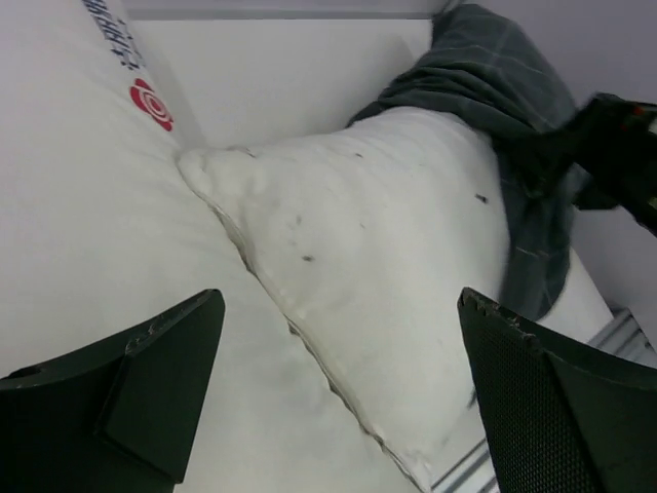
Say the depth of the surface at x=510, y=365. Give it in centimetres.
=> 10.2 centimetres
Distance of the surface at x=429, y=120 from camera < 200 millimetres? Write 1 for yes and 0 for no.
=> 0
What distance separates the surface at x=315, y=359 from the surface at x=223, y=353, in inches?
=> 4.5 inches
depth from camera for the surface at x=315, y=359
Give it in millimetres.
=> 331 millimetres
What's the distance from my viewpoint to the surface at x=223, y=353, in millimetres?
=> 232 millimetres
